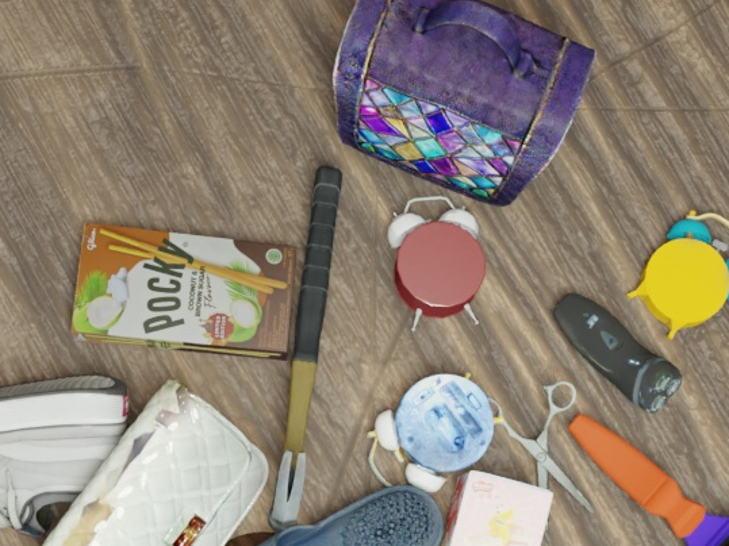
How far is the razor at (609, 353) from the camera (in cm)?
118.2
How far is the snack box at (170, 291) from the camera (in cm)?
112.4
